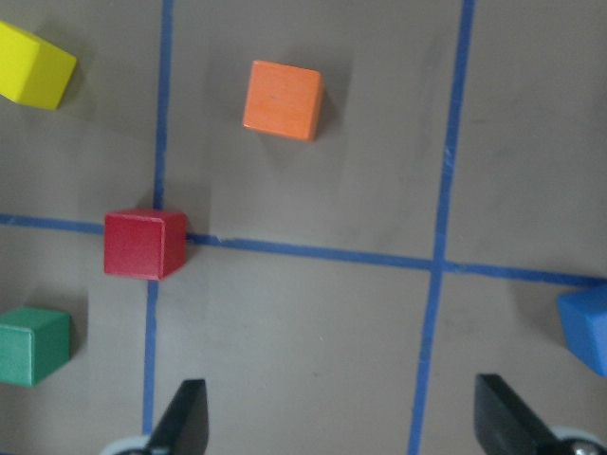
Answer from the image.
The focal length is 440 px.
**Question:** is the point at 82,155 closer than 890 mm to the camera
Answer in JSON.
**Answer:** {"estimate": true}

**Question:** Find the distance between the point at 201,367 and the camera. (in millimeters) Answer in JSON.
**Answer:** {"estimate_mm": 404}

**Question:** Camera distance of the point at 349,299, in millimeters? Answer in JSON.
**Answer:** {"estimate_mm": 383}

